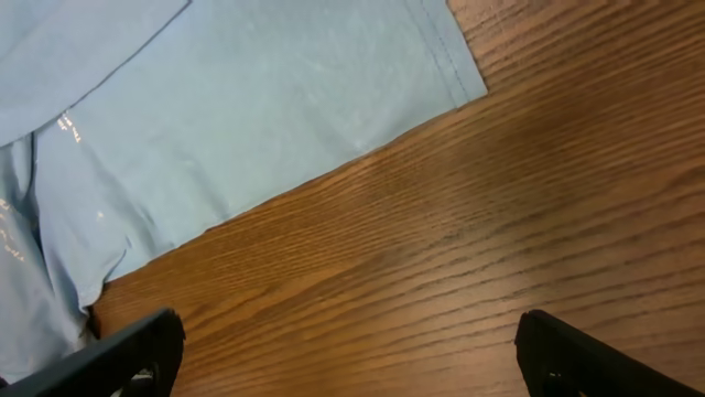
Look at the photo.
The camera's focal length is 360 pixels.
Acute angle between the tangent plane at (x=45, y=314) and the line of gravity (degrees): 88°
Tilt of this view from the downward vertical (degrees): 27°
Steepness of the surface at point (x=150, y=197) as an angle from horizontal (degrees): 1°
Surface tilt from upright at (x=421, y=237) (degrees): 90°
